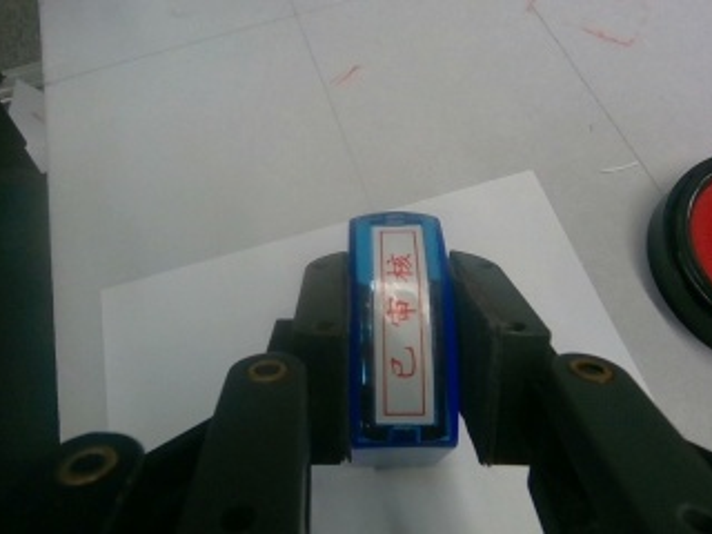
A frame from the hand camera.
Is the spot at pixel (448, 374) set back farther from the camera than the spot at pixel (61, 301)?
No
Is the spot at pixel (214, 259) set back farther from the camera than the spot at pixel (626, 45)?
No
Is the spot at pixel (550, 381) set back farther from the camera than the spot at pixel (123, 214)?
No
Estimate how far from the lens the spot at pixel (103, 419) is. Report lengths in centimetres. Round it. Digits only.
14
